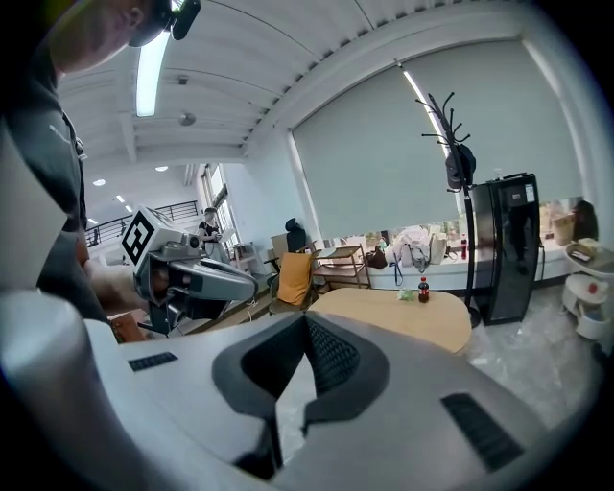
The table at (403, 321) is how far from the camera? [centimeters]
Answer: 63.3 cm or so.
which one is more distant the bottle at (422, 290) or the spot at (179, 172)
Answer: That's the spot at (179, 172).
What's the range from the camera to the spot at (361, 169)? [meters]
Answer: It's about 1.559 m away.
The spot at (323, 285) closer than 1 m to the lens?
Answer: no
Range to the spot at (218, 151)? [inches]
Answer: Roughly 85.0 in from the viewpoint.
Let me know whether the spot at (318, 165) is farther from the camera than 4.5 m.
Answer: no
